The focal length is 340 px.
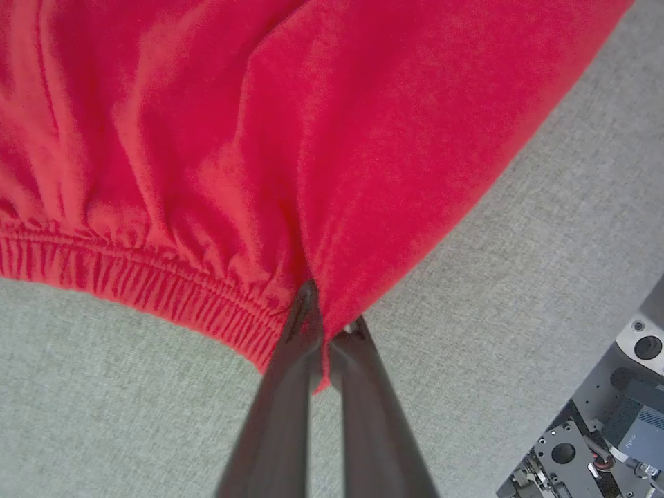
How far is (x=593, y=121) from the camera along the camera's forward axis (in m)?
0.123

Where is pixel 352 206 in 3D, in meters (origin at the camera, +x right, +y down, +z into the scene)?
(0.006, -0.014, 0.110)

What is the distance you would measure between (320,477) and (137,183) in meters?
0.135

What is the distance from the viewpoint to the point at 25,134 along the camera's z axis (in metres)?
0.108

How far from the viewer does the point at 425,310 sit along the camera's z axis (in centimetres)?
13.0

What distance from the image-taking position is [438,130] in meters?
0.110

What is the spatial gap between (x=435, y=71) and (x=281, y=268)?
3.18 inches

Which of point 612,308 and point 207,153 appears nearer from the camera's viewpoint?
point 207,153

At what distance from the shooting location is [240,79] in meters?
0.109

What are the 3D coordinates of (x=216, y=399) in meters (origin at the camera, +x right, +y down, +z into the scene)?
(-0.045, 0.059, 0.130)

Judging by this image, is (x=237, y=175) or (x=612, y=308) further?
(x=612, y=308)

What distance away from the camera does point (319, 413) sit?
0.437ft

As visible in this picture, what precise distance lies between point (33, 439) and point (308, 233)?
14.1 cm

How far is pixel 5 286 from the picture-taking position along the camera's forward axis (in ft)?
0.397

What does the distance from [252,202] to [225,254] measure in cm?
2.1

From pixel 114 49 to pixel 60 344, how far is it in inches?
4.16

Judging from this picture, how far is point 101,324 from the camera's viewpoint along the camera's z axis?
0.405ft

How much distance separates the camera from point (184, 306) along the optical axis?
12.0 cm

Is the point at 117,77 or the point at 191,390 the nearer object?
the point at 117,77

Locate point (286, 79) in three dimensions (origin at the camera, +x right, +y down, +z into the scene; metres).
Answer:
(-0.014, -0.052, 0.107)
